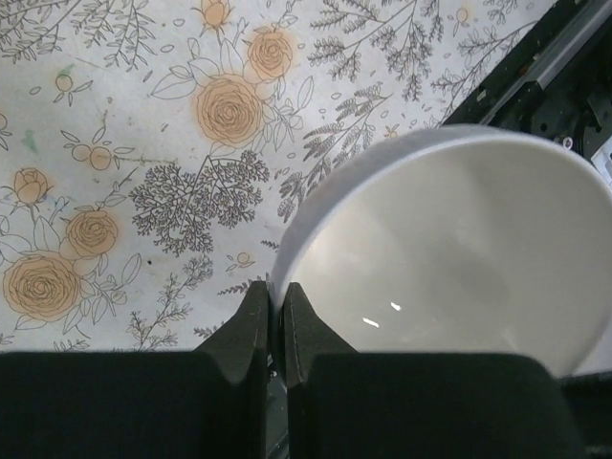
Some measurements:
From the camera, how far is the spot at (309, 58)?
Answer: Around 25.2 centimetres.
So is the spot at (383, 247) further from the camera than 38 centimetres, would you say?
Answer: No.
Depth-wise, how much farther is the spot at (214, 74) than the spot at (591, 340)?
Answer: It's 7.6 centimetres deeper.
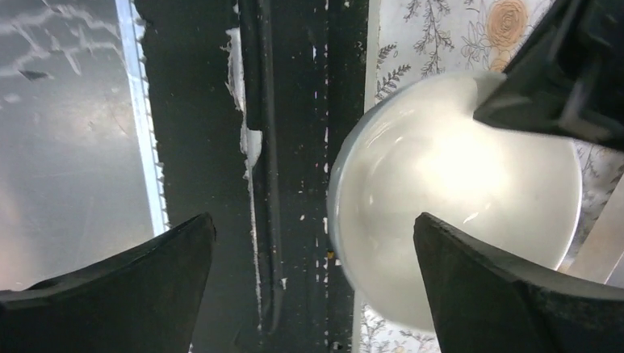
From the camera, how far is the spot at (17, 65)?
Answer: Around 19.4 centimetres.
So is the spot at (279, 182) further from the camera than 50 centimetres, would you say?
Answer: No.
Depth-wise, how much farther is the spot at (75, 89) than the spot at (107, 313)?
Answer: It's 13.0 centimetres deeper.
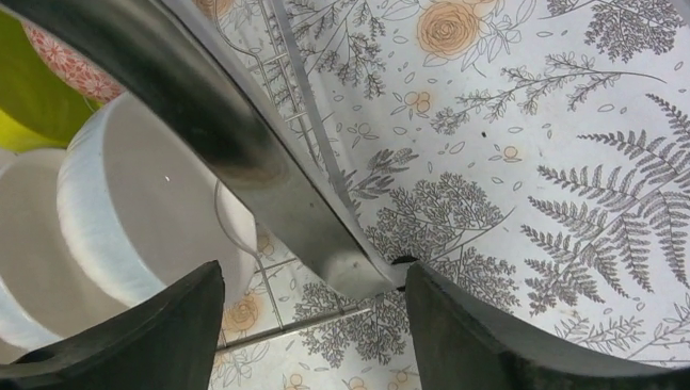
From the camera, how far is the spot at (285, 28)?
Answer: Around 33.9 centimetres.
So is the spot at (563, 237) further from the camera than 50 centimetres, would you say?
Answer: No.
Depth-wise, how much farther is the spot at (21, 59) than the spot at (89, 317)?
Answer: It's 4.8 centimetres deeper.
